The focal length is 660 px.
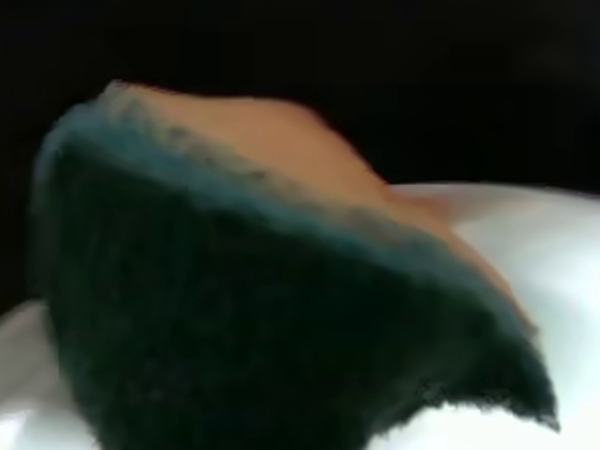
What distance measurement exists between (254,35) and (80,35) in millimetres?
24

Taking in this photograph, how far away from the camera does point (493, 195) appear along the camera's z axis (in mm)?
105

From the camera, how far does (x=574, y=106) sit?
0.105 metres

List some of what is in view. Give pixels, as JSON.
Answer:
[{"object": "sponge", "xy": [248, 357]}]

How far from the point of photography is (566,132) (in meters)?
0.106

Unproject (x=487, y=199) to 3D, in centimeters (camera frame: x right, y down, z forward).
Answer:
(2.7, -0.4, 10.5)

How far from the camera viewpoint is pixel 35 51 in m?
0.088

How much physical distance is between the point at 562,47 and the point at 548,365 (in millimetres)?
50

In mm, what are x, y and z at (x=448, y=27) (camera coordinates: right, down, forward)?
(20, -28, 99)

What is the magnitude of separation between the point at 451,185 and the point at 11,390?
7.5 centimetres

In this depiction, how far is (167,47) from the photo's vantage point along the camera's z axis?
9.1 cm

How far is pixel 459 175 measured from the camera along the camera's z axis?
104 mm

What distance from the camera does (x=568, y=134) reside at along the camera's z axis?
4.17 inches

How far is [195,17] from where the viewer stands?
91mm
